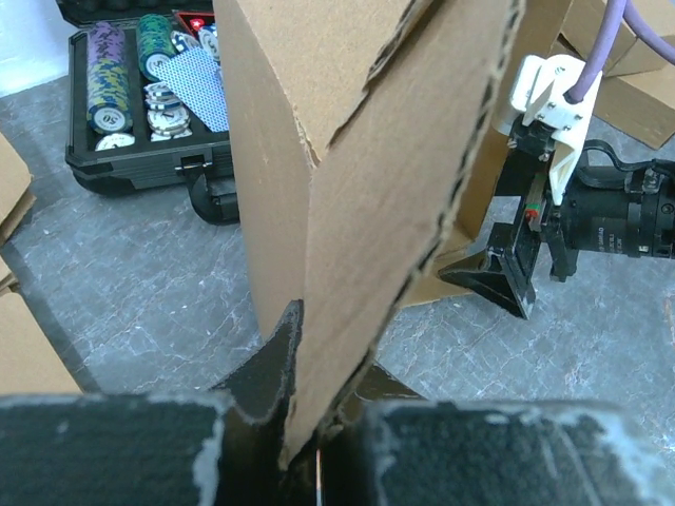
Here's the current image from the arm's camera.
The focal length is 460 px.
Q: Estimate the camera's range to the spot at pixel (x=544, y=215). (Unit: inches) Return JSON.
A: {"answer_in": 11.1}
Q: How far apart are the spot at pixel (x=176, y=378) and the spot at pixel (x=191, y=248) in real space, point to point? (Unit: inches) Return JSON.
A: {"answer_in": 4.8}
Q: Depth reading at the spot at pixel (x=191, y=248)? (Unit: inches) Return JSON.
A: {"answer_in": 16.3}
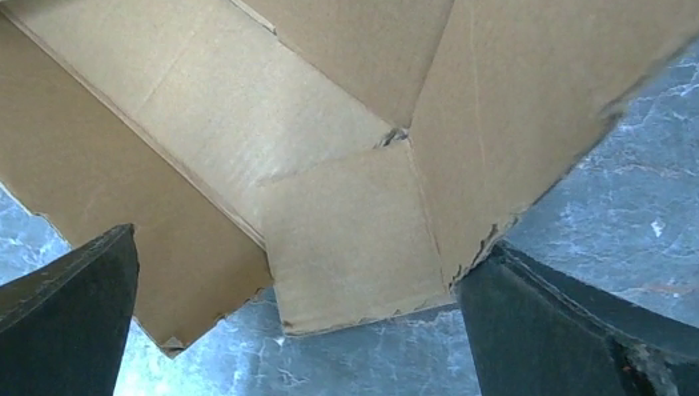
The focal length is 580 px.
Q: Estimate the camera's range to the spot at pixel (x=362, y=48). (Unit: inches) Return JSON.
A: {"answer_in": 7.2}
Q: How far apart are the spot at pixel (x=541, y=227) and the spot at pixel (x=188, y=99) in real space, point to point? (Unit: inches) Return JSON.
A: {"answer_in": 5.4}
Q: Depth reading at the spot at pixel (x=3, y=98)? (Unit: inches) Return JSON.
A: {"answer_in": 7.6}
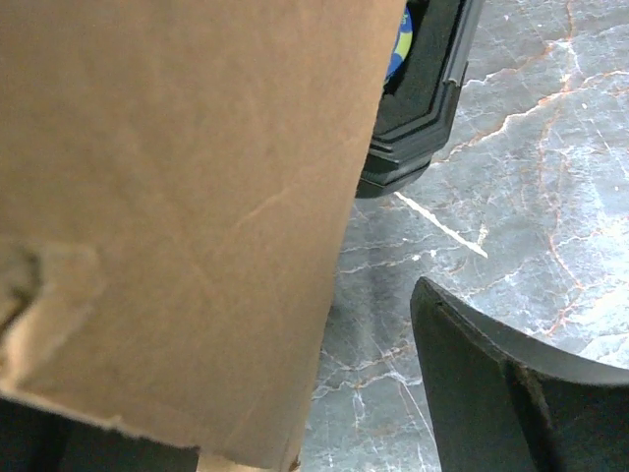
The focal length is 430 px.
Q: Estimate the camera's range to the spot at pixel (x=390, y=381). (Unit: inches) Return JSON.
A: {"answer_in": 6.1}
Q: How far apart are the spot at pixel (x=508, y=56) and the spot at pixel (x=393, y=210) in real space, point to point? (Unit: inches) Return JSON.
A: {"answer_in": 3.4}
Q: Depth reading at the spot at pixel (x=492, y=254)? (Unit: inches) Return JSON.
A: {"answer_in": 6.5}
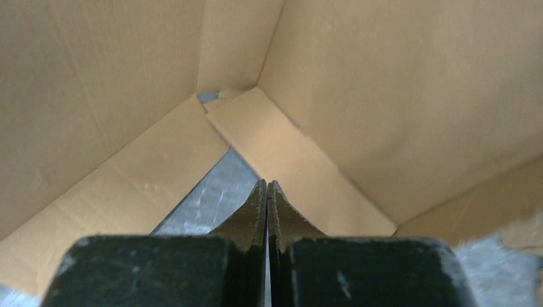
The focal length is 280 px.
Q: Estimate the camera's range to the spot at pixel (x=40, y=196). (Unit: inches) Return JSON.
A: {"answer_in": 6.4}
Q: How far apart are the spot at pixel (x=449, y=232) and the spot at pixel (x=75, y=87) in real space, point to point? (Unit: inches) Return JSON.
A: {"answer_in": 8.5}
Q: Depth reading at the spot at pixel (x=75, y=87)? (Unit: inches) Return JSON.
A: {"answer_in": 5.2}
